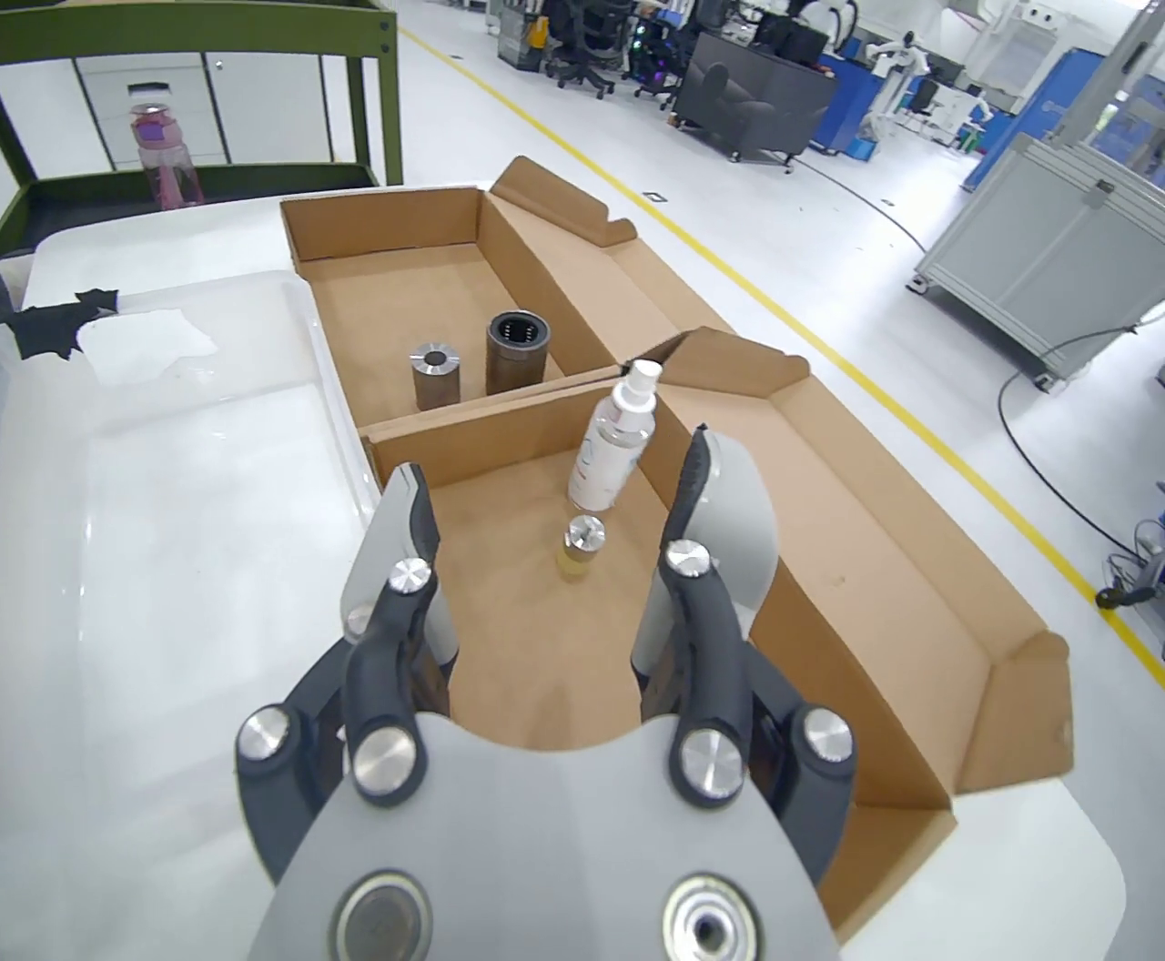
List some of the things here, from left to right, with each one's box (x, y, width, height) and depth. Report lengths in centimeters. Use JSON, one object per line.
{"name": "pink water bottle", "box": [131, 103, 73, 106], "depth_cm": 65.6}
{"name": "gray metal cabinet", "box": [207, 52, 124, 111], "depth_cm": 149.6}
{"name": "brown cardboard box", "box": [284, 158, 788, 781], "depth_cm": 29.1}
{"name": "silver metal cylinder", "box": [410, 343, 51, 67], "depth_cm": 33.7}
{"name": "silver metal cylinder", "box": [486, 310, 65, 85], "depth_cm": 37.7}
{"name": "black office chair", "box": [543, 0, 93, 99], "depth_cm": 343.7}
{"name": "silver metal cylinder", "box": [563, 514, 43, 49], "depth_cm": 27.8}
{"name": "clear spray bottle", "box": [568, 359, 94, 153], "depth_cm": 26.5}
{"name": "black office chair", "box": [907, 76, 32, 40], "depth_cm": 472.2}

